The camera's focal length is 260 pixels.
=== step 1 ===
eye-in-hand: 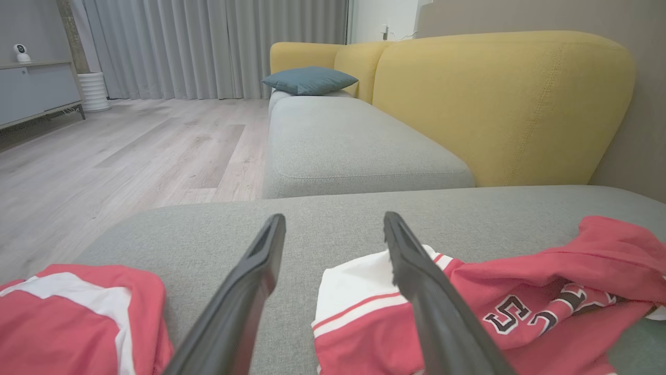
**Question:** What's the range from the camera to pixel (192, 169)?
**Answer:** The depth at pixel (192, 169) is 54.7 inches.

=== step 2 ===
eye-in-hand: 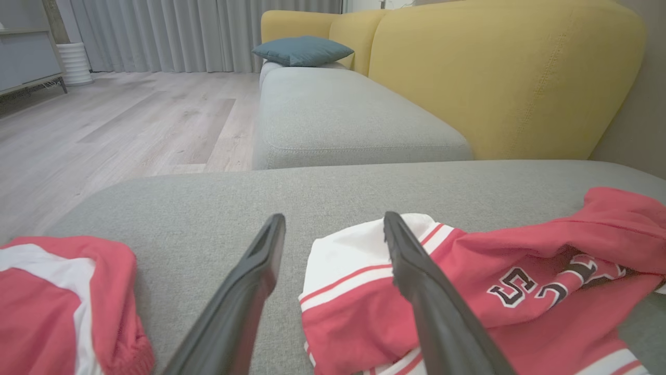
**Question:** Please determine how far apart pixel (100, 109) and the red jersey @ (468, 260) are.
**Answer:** The vector from pixel (100, 109) to the red jersey @ (468, 260) has a length of 96.3 inches.

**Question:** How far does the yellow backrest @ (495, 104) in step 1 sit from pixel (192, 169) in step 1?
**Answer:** The estimated distance from the yellow backrest @ (495, 104) in step 1 to pixel (192, 169) in step 1 is 55.6 inches.

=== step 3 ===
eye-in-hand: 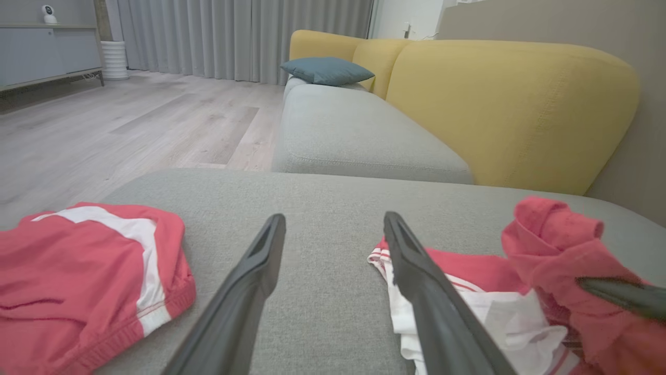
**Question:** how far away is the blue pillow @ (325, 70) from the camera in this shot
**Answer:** The z-distance from the camera to the blue pillow @ (325, 70) is 62.3 inches.

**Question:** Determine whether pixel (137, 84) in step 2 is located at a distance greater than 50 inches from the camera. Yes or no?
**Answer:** yes

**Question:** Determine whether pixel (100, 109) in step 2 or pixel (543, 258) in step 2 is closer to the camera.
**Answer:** Comparing how far pixel (100, 109) in step 2 and pixel (543, 258) in step 2 are from the camera, the nearer is pixel (543, 258) in step 2.

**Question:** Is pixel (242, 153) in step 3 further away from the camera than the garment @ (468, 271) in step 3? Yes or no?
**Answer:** yes

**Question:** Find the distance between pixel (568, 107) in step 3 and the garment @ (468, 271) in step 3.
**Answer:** Going straight from pixel (568, 107) in step 3 to the garment @ (468, 271) in step 3 covers 23.1 inches.

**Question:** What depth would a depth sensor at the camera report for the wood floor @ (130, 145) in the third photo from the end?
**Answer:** The wood floor @ (130, 145) in the third photo from the end has a depth from the camera of 66.2 inches.

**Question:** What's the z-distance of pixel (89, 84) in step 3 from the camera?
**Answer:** From the lens, pixel (89, 84) in step 3 is about 89.5 inches away.

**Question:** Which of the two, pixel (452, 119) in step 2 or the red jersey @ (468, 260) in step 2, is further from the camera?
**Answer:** Ranking pixel (452, 119) in step 2 and the red jersey @ (468, 260) in step 2 by depth, the farther comes out as pixel (452, 119) in step 2.

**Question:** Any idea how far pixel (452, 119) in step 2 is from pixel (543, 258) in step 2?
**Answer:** The distance of pixel (452, 119) in step 2 from pixel (543, 258) in step 2 is about 26.5 inches.

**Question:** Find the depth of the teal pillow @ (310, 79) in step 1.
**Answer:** From the lens, the teal pillow @ (310, 79) in step 1 is about 62.0 inches away.

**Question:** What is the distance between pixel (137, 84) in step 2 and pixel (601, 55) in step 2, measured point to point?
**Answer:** Straight-line distance, pixel (137, 84) in step 2 to pixel (601, 55) in step 2: 128.4 inches.

